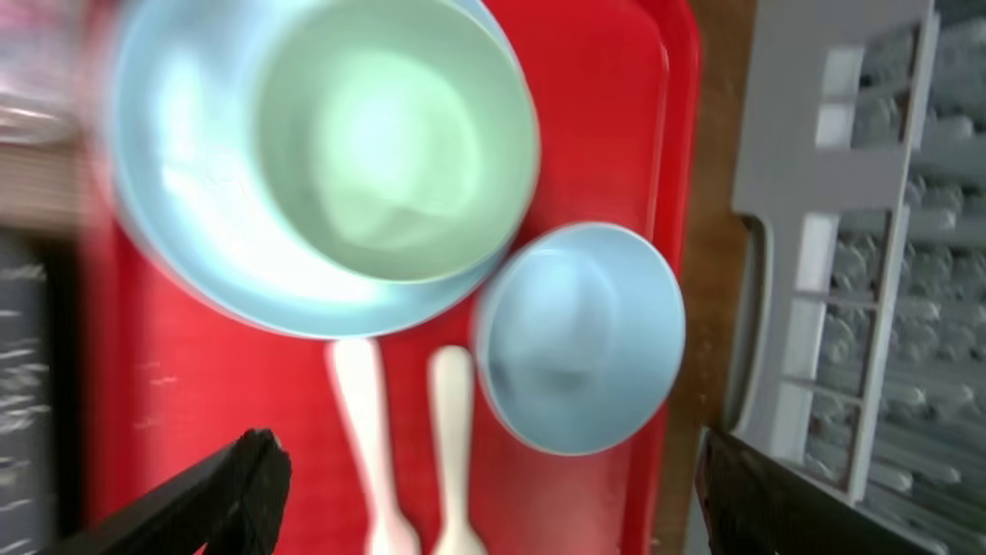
how much further does the gripper need to advance to be level with the pale blue plate at (187, 230)
In inches, please.
Answer: 5.3 inches
Is my end effector aligned on the pale blue bowl at (581, 336) inside 2 inches? Answer yes or no.
Answer: no
Which way should the end effector shift to line up with the pale green bowl at (387, 154), left or right?
Answer: left
